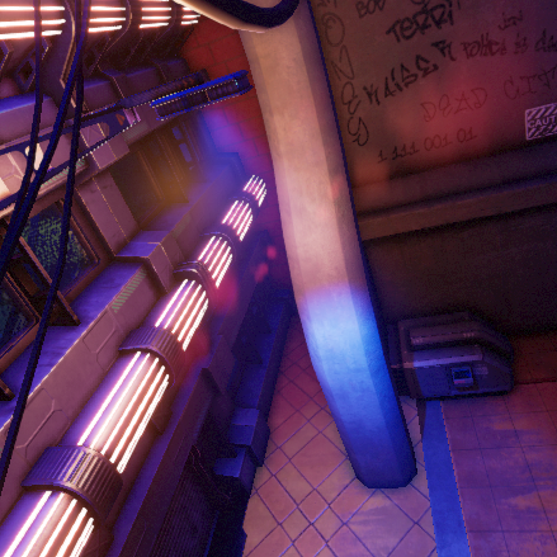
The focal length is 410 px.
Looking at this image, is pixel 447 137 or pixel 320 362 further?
pixel 447 137

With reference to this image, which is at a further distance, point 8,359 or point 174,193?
point 174,193

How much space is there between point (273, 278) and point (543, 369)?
757cm

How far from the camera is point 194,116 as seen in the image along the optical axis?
1007 cm

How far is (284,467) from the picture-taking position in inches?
357

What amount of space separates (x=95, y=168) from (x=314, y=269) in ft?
11.5

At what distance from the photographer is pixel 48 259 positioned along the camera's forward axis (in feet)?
19.1

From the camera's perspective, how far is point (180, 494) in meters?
7.66

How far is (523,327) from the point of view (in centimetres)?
960

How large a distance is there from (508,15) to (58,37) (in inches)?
281

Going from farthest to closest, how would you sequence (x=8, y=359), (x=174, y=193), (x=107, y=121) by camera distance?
(x=174, y=193)
(x=8, y=359)
(x=107, y=121)

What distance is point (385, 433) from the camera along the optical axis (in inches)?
280

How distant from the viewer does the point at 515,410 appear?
829 cm

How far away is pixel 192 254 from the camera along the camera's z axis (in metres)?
7.99

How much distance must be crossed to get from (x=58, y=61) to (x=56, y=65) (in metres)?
0.07

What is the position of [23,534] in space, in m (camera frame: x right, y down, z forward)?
(-2.26, 2.24, 3.97)

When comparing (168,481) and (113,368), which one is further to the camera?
(168,481)

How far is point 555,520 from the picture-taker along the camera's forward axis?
6.69 metres

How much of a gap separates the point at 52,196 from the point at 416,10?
6742 millimetres

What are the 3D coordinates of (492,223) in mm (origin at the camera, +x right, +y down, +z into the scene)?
(4488, -1166, 8245)

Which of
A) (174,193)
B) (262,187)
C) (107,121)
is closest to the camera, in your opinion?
(107,121)

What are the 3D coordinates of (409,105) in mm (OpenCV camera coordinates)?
(2584, -3420, 7598)

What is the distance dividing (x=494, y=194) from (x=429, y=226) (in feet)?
4.42
